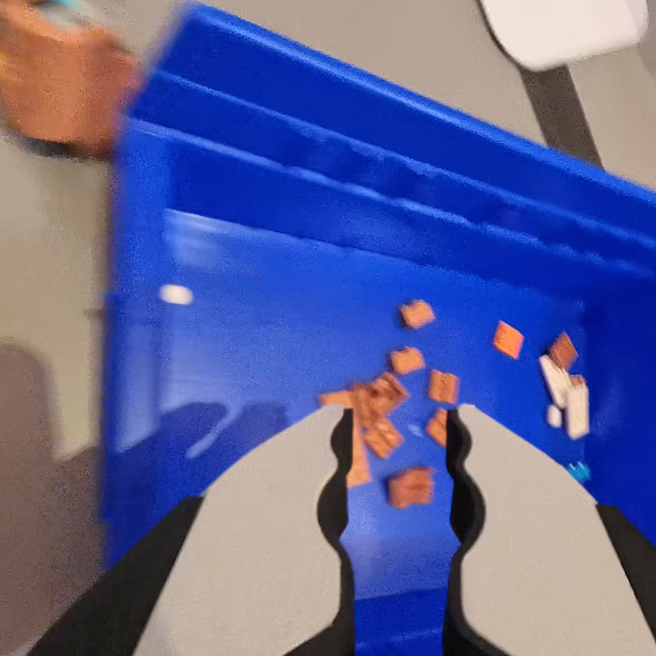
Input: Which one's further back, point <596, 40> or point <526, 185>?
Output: Point <596, 40>
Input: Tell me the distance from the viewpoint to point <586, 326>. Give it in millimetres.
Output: 343 mm
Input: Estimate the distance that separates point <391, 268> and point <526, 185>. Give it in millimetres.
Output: 87 mm
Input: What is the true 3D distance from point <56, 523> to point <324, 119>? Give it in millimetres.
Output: 186 mm
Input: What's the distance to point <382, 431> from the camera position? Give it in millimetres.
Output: 267 mm
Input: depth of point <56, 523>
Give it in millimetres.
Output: 215 mm
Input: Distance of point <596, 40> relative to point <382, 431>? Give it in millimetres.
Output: 326 mm
